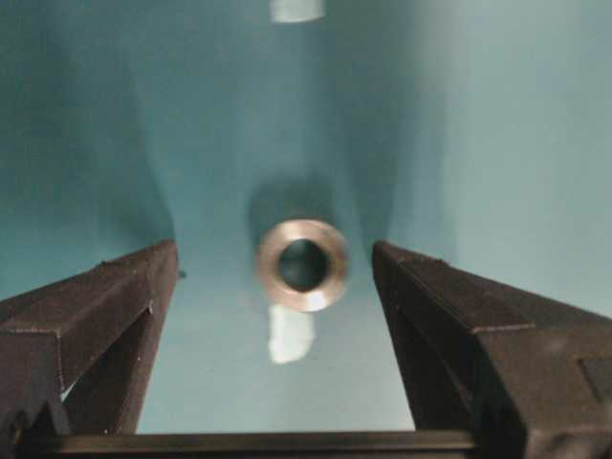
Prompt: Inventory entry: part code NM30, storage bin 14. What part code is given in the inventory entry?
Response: NM30

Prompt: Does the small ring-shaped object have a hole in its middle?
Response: Yes

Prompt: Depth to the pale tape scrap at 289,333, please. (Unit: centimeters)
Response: 17.7

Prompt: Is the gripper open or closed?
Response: Open

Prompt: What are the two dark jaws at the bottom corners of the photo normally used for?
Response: Gripping objects

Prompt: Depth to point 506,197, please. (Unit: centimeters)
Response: 17.3

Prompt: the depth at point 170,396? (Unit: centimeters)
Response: 17.8

